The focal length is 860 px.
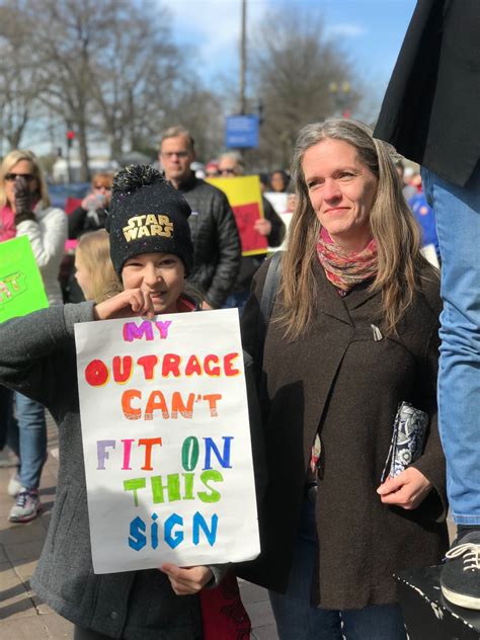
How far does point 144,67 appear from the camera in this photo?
4997cm

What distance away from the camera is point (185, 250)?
2410mm

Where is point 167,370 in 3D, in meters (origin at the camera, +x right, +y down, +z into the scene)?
(-0.18, 0.13, 2.15)

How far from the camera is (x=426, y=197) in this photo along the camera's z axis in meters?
2.22

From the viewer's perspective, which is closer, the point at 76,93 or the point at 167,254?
the point at 167,254

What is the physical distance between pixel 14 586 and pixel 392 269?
106 inches

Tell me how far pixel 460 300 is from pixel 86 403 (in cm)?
94

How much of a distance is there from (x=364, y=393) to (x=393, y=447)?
164 millimetres

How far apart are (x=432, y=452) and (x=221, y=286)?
3877mm

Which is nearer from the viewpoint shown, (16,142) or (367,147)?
(367,147)

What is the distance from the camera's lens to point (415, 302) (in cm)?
232

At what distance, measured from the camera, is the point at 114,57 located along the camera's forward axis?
48.8 metres

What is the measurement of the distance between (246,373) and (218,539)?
0.43 metres

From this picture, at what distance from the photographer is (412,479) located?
7.26 ft

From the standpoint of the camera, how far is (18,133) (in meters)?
46.6

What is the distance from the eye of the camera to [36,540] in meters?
4.66

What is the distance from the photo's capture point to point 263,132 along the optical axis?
52.3 m

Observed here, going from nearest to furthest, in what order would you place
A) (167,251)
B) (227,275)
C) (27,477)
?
(167,251)
(27,477)
(227,275)

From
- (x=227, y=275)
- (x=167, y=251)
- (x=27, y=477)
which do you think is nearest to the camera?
(x=167, y=251)

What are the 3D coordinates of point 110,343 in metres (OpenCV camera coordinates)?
(-0.32, 0.06, 2.11)

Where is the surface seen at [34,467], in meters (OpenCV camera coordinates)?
(-1.21, 0.87, 5.07)

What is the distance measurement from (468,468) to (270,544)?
0.64 meters
